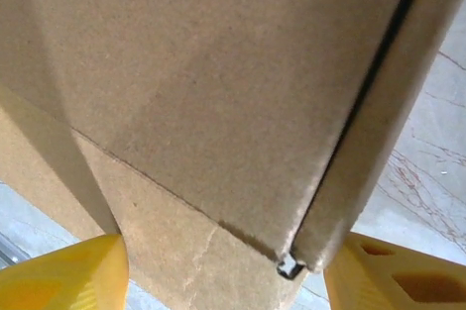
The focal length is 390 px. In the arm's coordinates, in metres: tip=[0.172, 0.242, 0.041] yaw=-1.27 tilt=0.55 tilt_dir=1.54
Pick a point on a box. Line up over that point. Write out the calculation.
Box: pixel (185, 57)
Going straight down, the gripper lands at: (225, 255)
Gap right in the image ≈ 0.006 m, ignoring height (the point only appears left of the landing spot because of the viewpoint)
Gap up in the image ≈ 0.050 m
Image right, in the arm's axes = (cos(yaw), sin(yaw)) = (cos(-1.27), sin(-1.27)) = (0.296, -0.955)
Image up, in the arm's axes = (-sin(yaw), cos(yaw)) = (0.955, 0.296)
Move = gap right · image right + gap up · image up = 0.006 · (0.296, -0.955) + 0.050 · (0.955, 0.296) = (0.050, 0.009) m
New position = tip + move = (0.172, 0.242) + (0.050, 0.009) = (0.222, 0.251) m
Length of the move = √(0.050² + 0.009²) = 0.051 m
Already lined up (within 0.02 m)? 0.051 ≥ 0.02, so no
